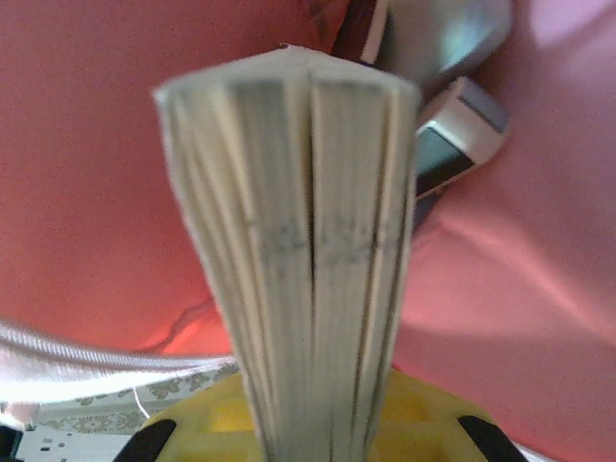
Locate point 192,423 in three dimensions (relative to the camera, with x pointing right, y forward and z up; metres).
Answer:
(-0.019, 0.061, -0.032)

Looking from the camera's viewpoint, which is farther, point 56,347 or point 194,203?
point 56,347

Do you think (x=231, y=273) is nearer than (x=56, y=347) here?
Yes

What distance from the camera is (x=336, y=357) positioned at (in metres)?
0.06

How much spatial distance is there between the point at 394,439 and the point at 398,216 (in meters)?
0.04

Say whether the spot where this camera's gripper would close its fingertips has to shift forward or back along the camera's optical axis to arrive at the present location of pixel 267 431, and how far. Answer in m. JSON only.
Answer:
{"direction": "back", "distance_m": 0.037}

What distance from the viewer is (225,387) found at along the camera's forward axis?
74 mm

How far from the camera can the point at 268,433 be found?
5.6 centimetres

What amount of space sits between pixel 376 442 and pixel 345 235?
0.03m

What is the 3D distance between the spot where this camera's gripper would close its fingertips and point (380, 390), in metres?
0.04

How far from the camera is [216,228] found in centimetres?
5.2

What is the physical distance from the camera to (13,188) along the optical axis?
0.435 feet

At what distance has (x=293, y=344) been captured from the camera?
2.15 inches

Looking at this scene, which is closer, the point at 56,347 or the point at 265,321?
the point at 265,321

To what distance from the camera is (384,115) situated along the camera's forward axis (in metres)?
0.05

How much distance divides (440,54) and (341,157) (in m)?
0.18

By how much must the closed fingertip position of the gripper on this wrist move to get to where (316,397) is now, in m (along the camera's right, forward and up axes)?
(0.000, -0.036, 0.010)

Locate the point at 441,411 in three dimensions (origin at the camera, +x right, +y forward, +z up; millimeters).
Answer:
(22, 63, -31)

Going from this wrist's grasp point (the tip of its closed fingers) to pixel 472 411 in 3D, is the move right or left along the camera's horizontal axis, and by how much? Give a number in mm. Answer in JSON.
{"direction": "right", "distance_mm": 26}

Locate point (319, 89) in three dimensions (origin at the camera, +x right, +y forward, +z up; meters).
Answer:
(0.001, 0.049, 0.018)

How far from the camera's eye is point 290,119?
4.9cm

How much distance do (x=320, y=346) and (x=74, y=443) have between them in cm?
48.0

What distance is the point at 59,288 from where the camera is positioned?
0.15 m

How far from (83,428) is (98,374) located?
360 mm
